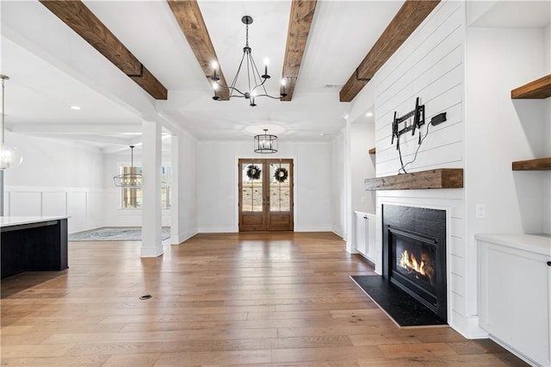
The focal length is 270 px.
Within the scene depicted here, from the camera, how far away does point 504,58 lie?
224 cm

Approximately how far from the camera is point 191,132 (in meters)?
6.92

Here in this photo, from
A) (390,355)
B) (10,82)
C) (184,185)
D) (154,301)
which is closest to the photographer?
(390,355)

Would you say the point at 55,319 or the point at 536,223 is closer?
the point at 536,223

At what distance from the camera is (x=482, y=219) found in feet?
7.26

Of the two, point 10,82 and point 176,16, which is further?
point 10,82

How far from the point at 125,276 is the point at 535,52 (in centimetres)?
525

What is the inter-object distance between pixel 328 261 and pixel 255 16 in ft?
12.3

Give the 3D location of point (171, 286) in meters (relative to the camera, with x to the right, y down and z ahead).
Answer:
(-1.34, 1.33, 3.51)

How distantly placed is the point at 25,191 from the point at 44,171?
747 mm

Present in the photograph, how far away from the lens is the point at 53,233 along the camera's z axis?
4.32 metres

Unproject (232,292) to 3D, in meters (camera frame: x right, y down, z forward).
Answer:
(-0.53, 1.32, 3.28)

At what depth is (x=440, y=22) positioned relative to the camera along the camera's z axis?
2521mm

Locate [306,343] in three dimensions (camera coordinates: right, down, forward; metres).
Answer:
(0.25, 1.29, 2.19)

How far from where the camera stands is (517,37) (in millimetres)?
2246

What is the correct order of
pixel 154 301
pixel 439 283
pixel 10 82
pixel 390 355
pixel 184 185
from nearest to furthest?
1. pixel 390 355
2. pixel 439 283
3. pixel 154 301
4. pixel 10 82
5. pixel 184 185

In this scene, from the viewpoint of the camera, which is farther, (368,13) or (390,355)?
(368,13)

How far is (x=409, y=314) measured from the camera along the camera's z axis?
2623mm

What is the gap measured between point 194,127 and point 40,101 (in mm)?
2797

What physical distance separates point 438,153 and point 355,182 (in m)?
2.65

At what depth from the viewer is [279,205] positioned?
8.32m

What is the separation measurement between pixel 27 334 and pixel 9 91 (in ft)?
14.0

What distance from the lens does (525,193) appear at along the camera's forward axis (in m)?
2.21
